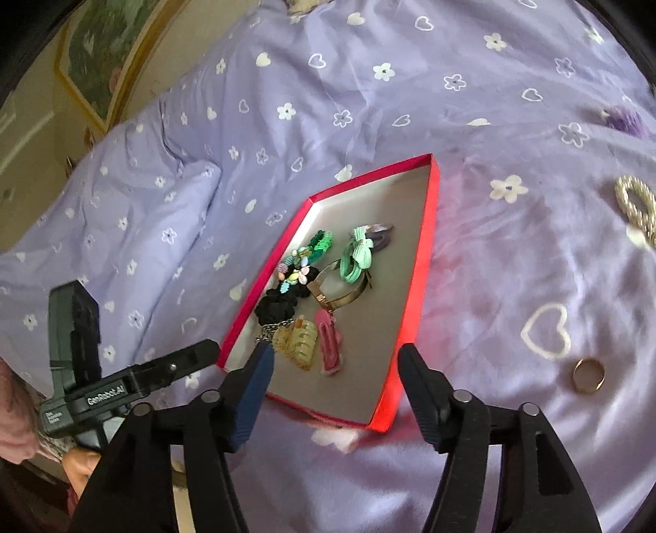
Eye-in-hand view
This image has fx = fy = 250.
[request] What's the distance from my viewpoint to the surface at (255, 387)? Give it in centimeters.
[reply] 8.8 cm
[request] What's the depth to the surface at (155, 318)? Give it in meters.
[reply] 0.511 m
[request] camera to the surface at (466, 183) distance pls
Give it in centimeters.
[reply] 23.0 cm
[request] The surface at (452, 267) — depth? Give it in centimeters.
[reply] 18.4 cm
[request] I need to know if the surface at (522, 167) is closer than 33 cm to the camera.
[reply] Yes
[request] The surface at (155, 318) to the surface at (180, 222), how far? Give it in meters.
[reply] 0.276 m
